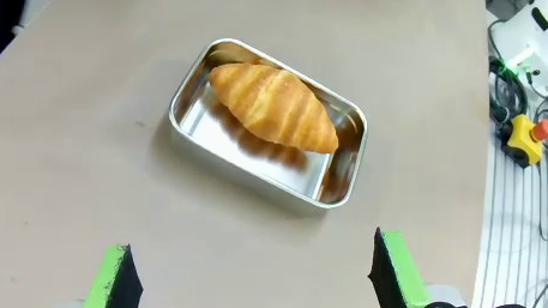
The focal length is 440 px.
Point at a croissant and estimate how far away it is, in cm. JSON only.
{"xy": [275, 106], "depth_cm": 42.0}
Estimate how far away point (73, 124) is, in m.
0.40
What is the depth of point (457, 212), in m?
0.49
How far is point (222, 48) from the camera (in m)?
0.45
